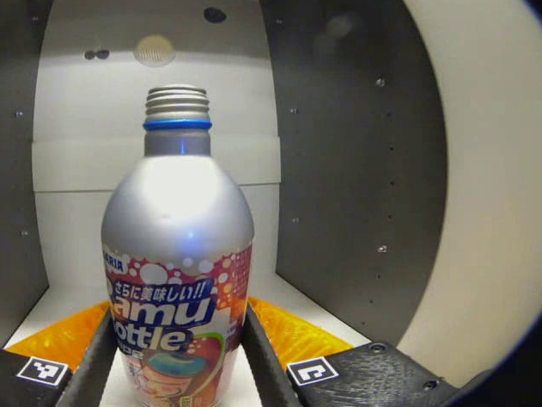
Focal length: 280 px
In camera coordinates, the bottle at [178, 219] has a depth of 8.5 cm.
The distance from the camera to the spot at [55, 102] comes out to 24.6 cm.
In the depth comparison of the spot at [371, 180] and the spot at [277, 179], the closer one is the spot at [371, 180].
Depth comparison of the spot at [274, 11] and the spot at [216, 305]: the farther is the spot at [274, 11].
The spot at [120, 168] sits 29.5 cm from the camera.
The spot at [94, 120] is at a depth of 27.5 cm.
